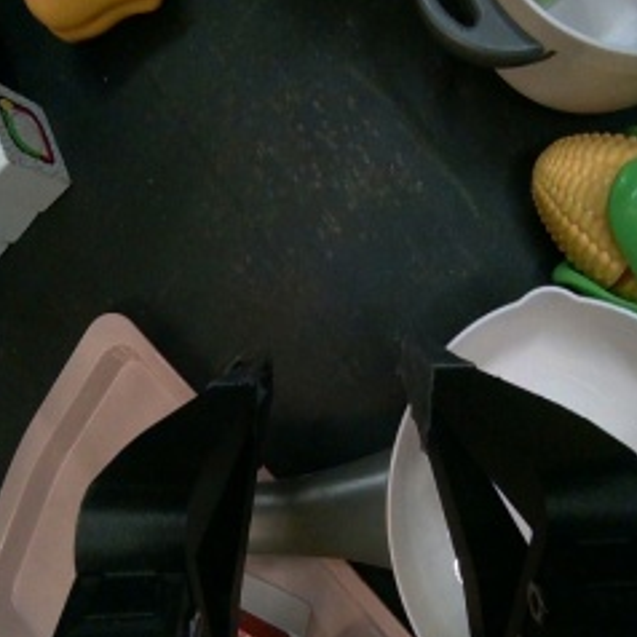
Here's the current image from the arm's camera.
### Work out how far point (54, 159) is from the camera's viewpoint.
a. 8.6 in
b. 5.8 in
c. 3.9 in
a. 8.6 in

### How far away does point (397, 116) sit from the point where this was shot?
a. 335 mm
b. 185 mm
b. 185 mm

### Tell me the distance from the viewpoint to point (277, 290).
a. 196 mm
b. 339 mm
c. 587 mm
a. 196 mm

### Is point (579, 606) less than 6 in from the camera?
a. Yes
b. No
a. Yes

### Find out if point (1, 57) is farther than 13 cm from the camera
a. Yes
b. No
a. Yes

